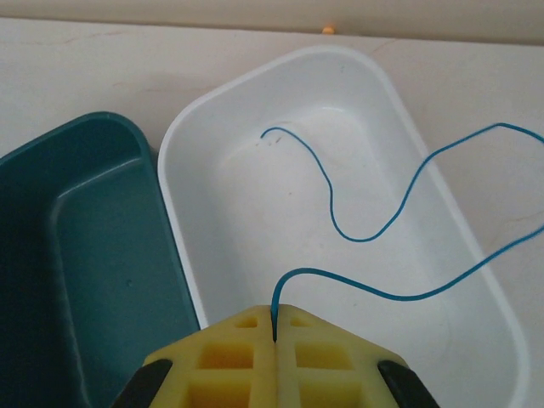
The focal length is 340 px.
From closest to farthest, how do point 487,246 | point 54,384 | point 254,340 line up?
point 254,340 → point 487,246 → point 54,384

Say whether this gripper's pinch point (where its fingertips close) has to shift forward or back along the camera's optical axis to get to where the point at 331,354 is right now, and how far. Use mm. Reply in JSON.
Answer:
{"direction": "back", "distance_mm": 22}

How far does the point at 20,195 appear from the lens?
0.289 metres

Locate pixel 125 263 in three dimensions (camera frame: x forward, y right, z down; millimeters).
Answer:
(292, -127, 53)

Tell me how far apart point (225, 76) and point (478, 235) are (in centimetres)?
24.5

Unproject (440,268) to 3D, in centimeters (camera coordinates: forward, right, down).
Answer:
(22.4, 11.5, 4.3)

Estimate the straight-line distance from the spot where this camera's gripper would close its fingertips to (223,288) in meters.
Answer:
0.154

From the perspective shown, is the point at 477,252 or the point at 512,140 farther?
the point at 512,140

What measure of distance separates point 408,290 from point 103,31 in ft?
1.268

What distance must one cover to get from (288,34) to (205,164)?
0.143 metres

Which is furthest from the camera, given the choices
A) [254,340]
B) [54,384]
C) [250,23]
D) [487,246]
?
[250,23]

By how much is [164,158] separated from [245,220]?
8.1 centimetres

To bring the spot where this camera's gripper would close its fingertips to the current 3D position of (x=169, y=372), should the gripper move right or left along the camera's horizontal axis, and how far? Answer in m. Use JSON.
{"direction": "left", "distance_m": 0.020}

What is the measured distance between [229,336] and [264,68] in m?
0.194

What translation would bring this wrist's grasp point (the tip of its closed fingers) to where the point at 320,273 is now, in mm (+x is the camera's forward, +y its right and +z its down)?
(154, 36, 18)

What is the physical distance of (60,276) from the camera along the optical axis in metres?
0.304

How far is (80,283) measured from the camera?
299 mm

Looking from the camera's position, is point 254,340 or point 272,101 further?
point 272,101

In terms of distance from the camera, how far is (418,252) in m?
0.235

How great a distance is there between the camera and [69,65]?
1.164ft

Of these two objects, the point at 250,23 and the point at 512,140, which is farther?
the point at 250,23

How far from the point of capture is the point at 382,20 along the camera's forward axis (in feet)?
0.912

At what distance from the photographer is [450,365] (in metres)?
0.220

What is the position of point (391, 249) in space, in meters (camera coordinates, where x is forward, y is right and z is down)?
(0.242, 0.088, 0.033)

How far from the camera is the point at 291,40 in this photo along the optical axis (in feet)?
0.982

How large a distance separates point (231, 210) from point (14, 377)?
0.659 ft

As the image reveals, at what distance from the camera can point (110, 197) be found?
30.7 centimetres
